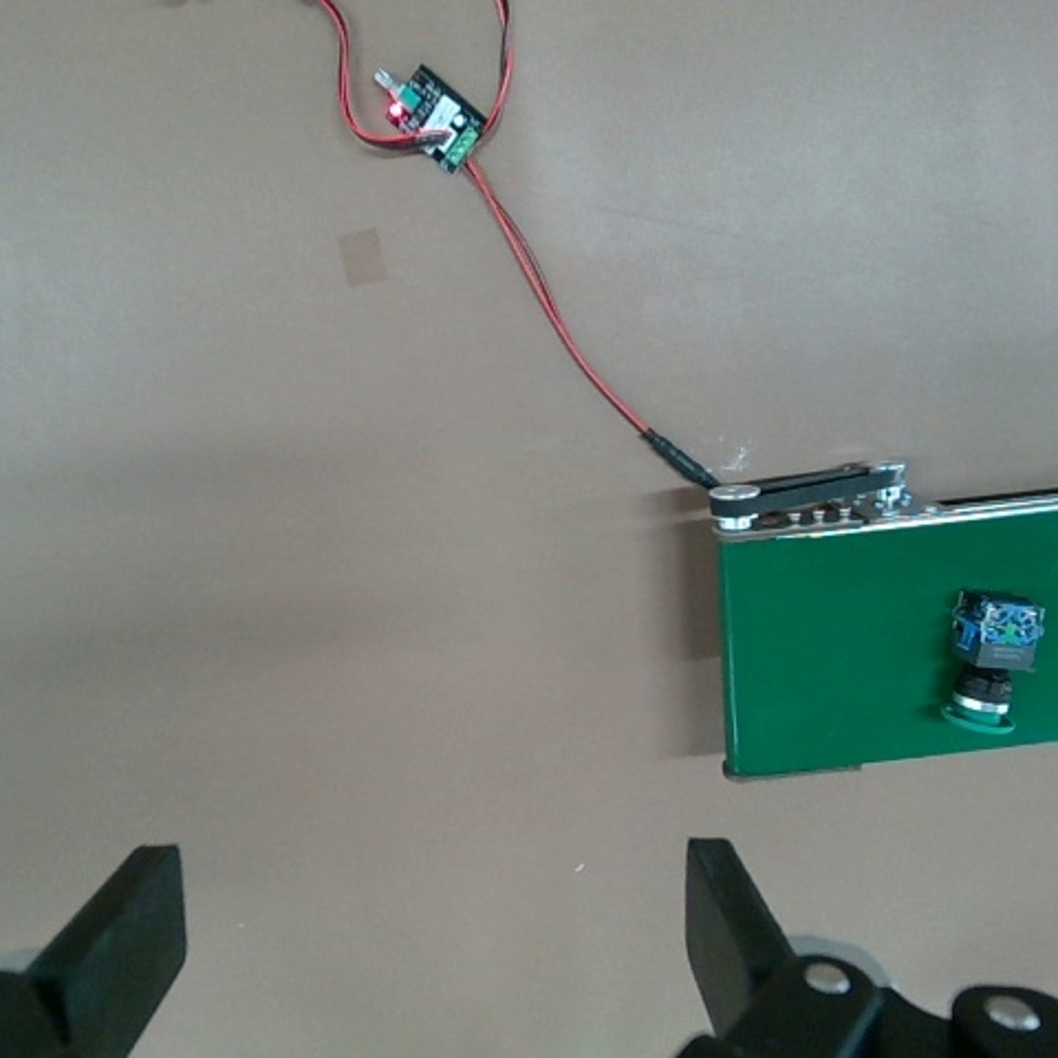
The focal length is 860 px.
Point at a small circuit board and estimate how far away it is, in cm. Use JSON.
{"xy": [426, 104], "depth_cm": 47.5}
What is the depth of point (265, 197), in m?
0.493
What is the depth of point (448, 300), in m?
0.510
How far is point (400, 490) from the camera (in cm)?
53.9
